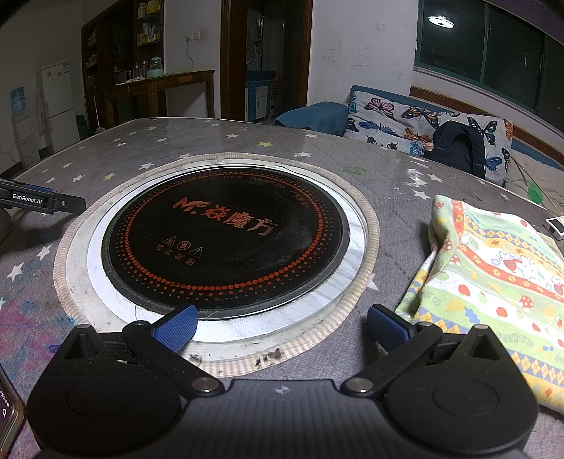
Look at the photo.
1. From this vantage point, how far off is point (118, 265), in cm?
18.0 cm
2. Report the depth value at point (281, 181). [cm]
30.1 cm
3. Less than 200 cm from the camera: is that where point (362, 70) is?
Yes
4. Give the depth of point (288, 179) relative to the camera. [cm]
30.7 cm
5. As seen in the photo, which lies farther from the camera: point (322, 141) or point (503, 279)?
Point (322, 141)
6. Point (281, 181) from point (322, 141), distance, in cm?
18.7 cm
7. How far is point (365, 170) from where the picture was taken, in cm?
33.8 cm
